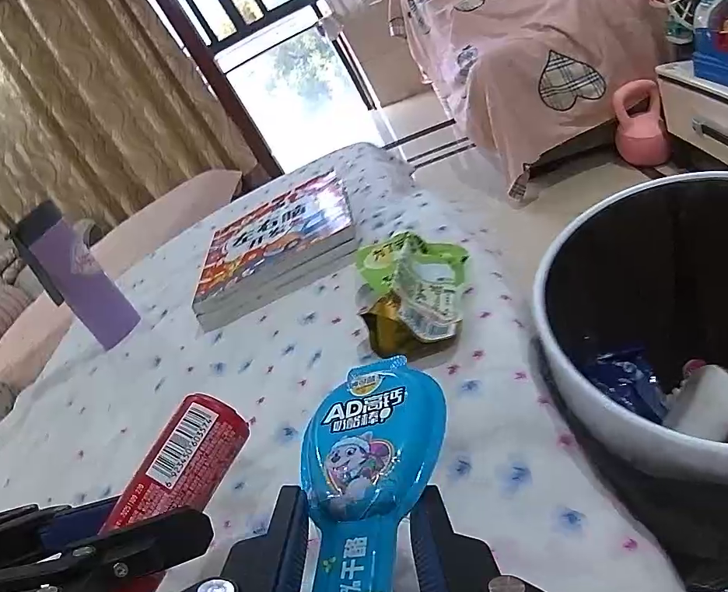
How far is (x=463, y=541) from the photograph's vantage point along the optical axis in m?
0.087

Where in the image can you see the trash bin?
(726, 457)

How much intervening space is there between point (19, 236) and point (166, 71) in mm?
1890

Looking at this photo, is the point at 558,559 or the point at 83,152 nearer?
the point at 558,559

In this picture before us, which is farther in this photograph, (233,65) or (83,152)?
(233,65)

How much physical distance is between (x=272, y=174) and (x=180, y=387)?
2206 mm

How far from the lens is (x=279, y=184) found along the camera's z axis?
2.284ft

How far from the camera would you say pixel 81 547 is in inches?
4.35

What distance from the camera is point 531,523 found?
0.158 metres

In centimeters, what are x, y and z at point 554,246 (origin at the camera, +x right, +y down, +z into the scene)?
(10.2, -2.9, 24.4)

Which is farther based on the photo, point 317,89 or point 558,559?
point 317,89

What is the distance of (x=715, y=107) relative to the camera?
0.839 meters

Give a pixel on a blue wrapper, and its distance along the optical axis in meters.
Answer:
(365, 504), 0.103 meters

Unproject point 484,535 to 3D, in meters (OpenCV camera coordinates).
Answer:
(0.048, 0.091, 0.164)

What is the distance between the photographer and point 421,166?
6.664ft

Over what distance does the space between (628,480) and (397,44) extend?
361.1cm

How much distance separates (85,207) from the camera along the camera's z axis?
7.549 ft

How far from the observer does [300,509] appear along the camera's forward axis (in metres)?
0.099

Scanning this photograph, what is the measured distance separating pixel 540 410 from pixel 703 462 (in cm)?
8.0
